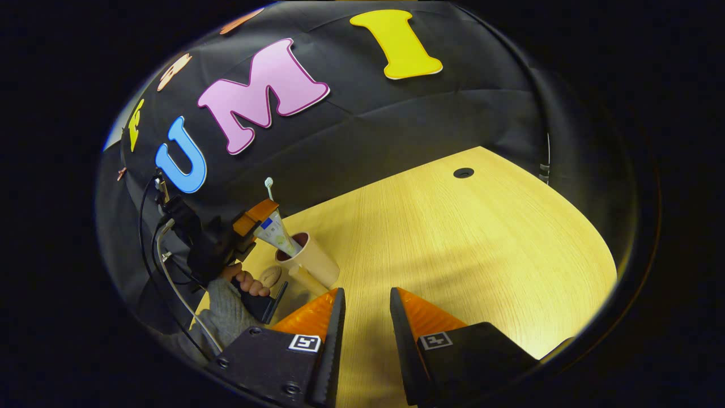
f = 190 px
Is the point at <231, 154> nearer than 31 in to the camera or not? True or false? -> true
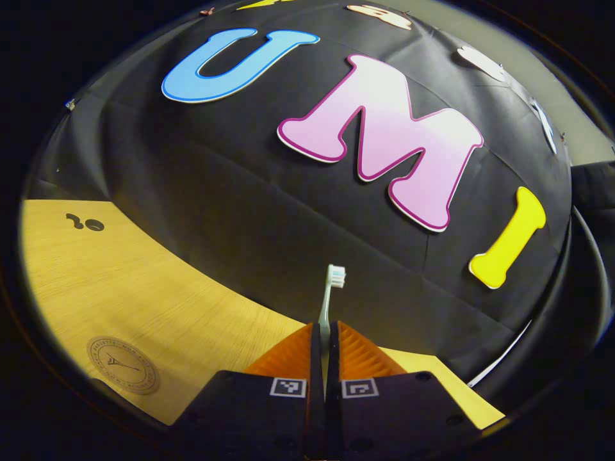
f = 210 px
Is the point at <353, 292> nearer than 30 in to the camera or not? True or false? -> true
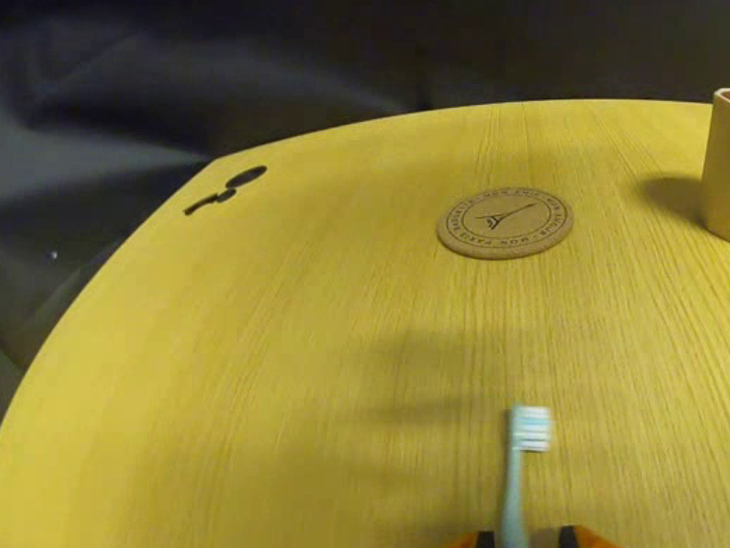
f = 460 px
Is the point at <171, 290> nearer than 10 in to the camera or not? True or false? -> false
